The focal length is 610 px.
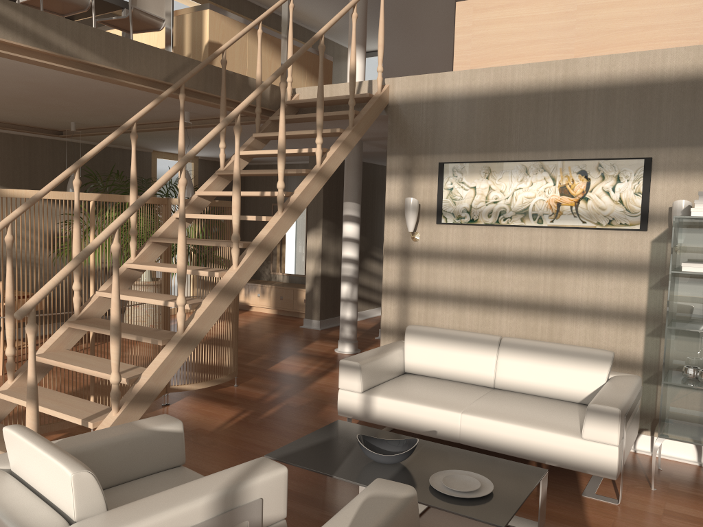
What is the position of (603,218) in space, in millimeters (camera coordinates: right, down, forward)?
(1743, -311, 4217)

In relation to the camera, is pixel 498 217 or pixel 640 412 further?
pixel 498 217

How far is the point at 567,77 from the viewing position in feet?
14.2

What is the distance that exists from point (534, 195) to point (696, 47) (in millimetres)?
1364

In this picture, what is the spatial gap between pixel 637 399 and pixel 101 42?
161 inches

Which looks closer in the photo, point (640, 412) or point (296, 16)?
point (640, 412)

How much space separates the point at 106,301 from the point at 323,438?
1.70 m

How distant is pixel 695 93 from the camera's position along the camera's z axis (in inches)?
154

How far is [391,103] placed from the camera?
16.6 ft

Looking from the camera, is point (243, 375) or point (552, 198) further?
point (243, 375)

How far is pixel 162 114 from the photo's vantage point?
232 inches

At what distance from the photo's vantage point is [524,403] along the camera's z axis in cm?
384

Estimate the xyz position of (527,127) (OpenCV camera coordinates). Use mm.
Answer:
(1295, -1002, 4476)

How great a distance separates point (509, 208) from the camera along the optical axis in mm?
4562

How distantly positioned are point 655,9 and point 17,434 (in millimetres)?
4500

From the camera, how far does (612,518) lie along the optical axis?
126 inches

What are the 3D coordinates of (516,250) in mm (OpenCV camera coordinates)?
(1237, -100, 4561)

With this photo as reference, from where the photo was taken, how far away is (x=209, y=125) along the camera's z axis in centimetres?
600

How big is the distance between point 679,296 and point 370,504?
8.79 feet

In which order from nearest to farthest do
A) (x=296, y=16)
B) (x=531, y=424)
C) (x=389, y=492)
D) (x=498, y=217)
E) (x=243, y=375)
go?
(x=389, y=492), (x=531, y=424), (x=498, y=217), (x=243, y=375), (x=296, y=16)

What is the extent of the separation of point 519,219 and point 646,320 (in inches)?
43.7

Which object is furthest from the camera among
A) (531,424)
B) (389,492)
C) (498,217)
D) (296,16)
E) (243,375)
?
(296,16)

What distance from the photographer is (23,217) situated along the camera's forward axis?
23.4 ft
